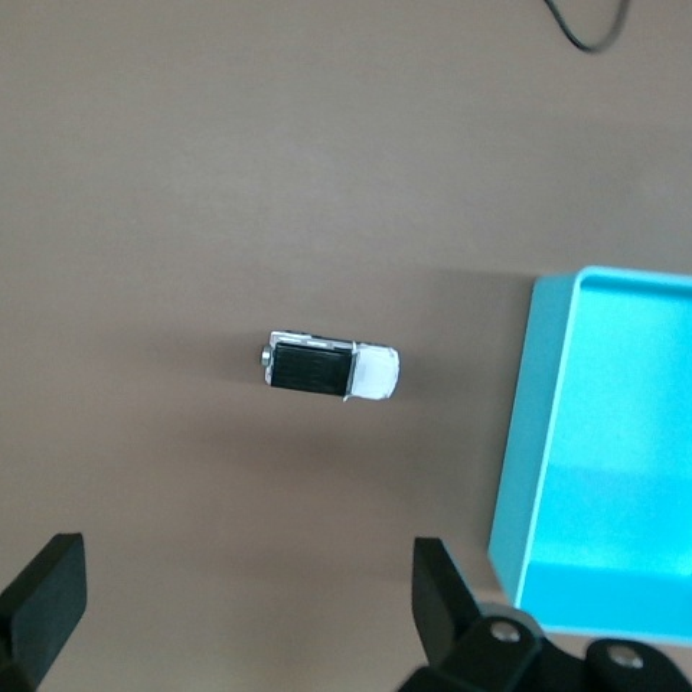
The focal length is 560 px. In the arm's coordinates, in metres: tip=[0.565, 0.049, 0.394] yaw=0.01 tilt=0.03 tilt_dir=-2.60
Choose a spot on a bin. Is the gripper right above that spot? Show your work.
Bin: pixel (534, 433)
Spot straight below the gripper: (286, 363)
Gap right in the image ≈ 0.221 m
Gap up in the image ≈ -0.063 m
Image right, in the arm's axes = (cos(yaw), sin(yaw)) = (cos(0.01), sin(0.01)) = (1.000, 0.010)
Image up, in the arm's axes = (-sin(yaw), cos(yaw)) = (-0.010, 1.000)
Move = gap right * image right + gap up * image up = 0.221 * (1.000, 0.010) + (-0.063) * (-0.010, 1.000) = (0.222, -0.061) m
Goal = tip + move = (0.565, 0.049) + (0.222, -0.061) = (0.787, -0.012) m
Distance to move = sqrt(0.222^2 + (-0.061)^2) = 0.230 m
Lined up (within 0.02 m)? 0.230 >= 0.02, so no
